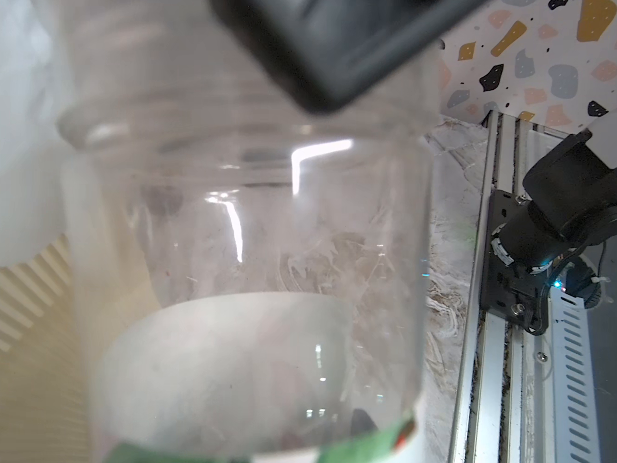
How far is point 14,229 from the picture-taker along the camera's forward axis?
7.5 cm

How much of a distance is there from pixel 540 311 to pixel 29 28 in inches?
19.14

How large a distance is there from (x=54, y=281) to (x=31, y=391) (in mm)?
56

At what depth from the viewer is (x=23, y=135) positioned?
69 mm

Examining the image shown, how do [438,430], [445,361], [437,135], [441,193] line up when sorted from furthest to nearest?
[437,135] → [441,193] → [445,361] → [438,430]

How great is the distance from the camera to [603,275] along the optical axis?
468 millimetres

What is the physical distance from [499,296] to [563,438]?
0.139 m

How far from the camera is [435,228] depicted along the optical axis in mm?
469

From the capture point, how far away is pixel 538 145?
23.88 inches

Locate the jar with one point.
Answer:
[256, 250]

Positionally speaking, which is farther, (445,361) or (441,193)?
(441,193)

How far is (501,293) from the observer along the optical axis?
0.411 meters

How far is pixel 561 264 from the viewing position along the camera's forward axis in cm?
43.3

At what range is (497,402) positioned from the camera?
1.139ft

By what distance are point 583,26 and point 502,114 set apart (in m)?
0.139

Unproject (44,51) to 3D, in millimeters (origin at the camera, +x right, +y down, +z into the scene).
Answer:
(-64, -41, 69)

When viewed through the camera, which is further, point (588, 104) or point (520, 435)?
point (588, 104)

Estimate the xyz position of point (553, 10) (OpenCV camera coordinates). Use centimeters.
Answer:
(34.8, -29.8, 53.3)
